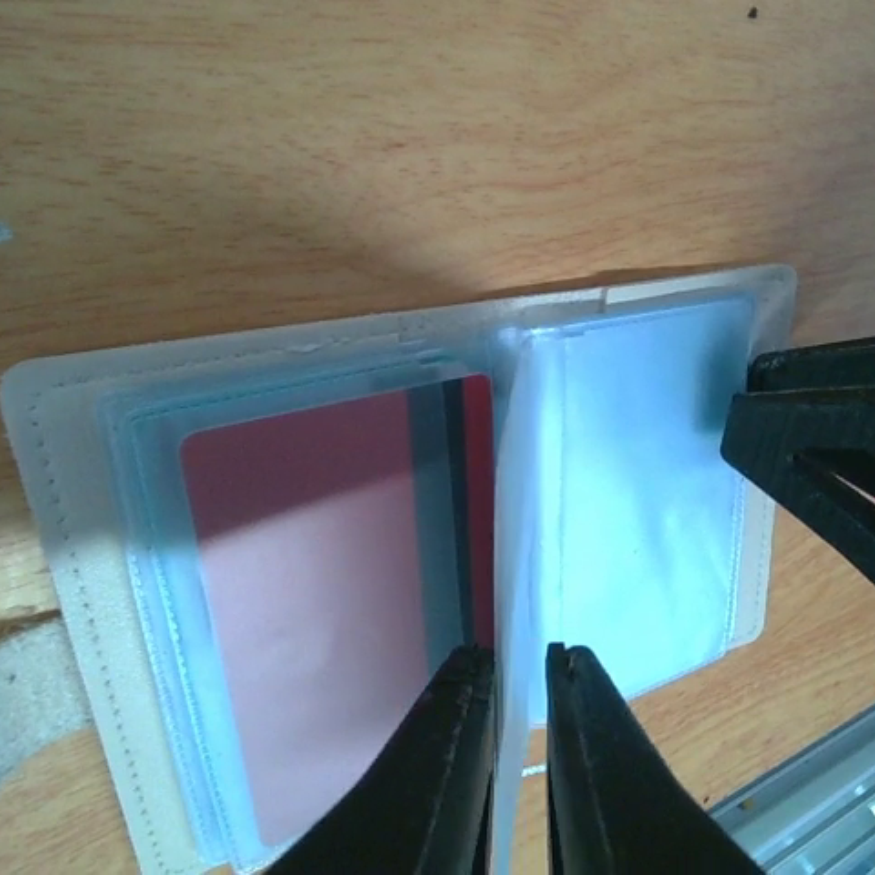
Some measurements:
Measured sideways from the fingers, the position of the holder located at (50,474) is 70 mm to the left.
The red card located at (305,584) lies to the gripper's left.
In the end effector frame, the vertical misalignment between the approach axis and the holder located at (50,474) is 21 mm up.
